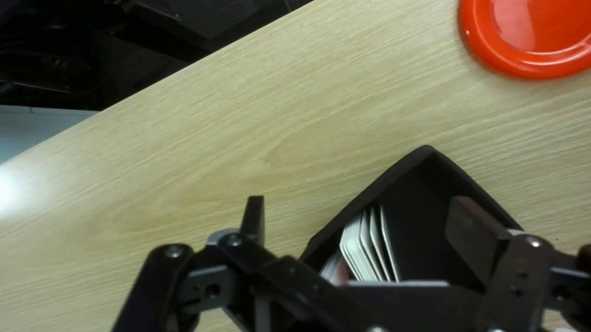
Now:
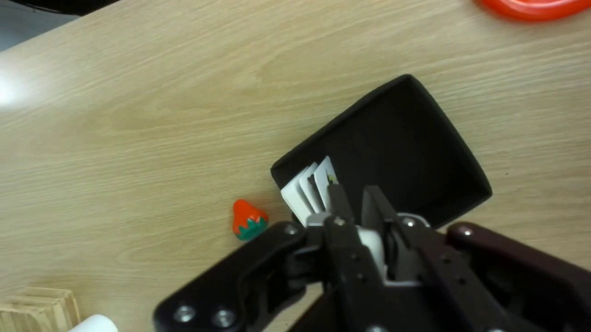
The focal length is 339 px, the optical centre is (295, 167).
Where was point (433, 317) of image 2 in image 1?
on the gripper
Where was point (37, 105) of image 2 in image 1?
[35, 216]
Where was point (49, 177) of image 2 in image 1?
[49, 291]
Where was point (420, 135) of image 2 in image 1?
[451, 207]
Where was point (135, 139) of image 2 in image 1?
[141, 240]
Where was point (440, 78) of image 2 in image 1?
[461, 144]
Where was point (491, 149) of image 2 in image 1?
[534, 214]
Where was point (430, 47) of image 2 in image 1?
[444, 114]
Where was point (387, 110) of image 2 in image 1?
[410, 184]
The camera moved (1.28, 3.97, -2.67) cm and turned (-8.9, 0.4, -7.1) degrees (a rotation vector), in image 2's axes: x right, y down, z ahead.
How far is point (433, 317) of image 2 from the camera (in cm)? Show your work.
Same point in image 1: it moves with the camera, so can't triangulate
Estimated depth ≈ 8.5 cm
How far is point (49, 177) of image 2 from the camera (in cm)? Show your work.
Same point in image 1: (49, 291)
Lens distortion: small
Without the rotation = (49, 291) rotated by (8.9, -0.4, 7.1) degrees = (45, 205)
Disparity in y = 205 - 177 = 28 px
Pixels from centre = 205 - 167 = 38 px
Depth = (focal length · move down - pixels from centre · move ahead) / disparity = (339 · 3.97 - 38 · (-2.67)) / 28 = (1345.83 - (-101.46)) / 28 = 1447.29 / 28 = 51.7 cm
